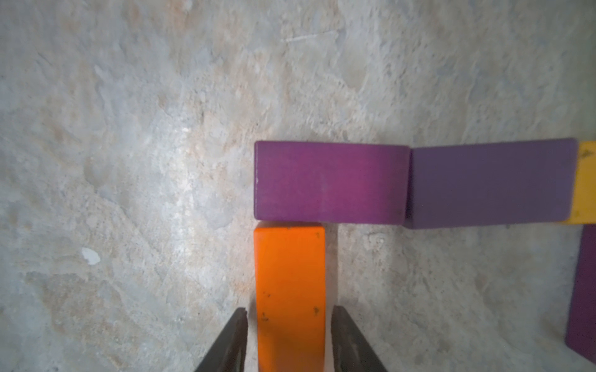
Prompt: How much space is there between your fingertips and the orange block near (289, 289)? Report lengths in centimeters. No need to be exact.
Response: 2

